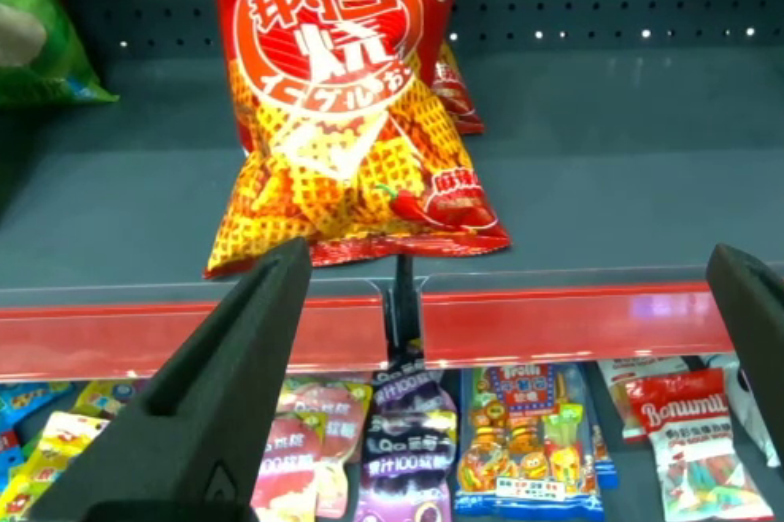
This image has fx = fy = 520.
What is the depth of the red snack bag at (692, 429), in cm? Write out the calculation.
Actual size: about 17.2 cm
Endpoints: (675, 374), (719, 518)
Apparent size = sqrt((719 - 675)^2 + (518 - 374)^2) = 151 px
Depth = focal length * actual size / apparent size = 520 * 17.2 / 151 = 59.2 cm
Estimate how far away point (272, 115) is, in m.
0.238
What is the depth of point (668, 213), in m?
0.314
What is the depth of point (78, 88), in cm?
40.7
